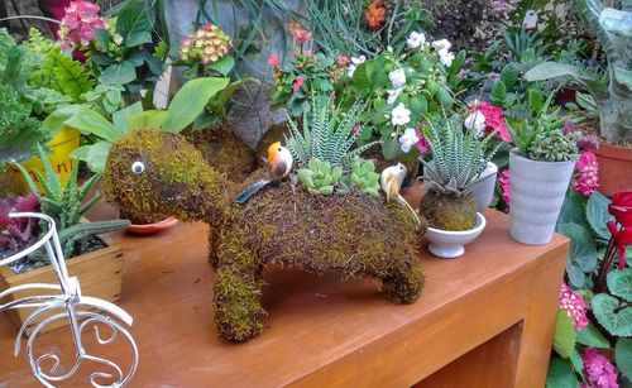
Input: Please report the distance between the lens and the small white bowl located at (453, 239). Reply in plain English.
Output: The distance from the camera to the small white bowl located at (453, 239) is 4.0 ft.
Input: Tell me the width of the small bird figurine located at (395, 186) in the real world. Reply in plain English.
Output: The width across the small bird figurine located at (395, 186) works out to 0.1 ft.
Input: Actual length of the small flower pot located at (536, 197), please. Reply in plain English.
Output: In the real world, the longest dimension of the small flower pot located at (536, 197) is about 0.4 ft.
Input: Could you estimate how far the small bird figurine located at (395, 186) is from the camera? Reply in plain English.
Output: Relative to the camera, the small bird figurine located at (395, 186) sits at a depth of 3.6 ft.
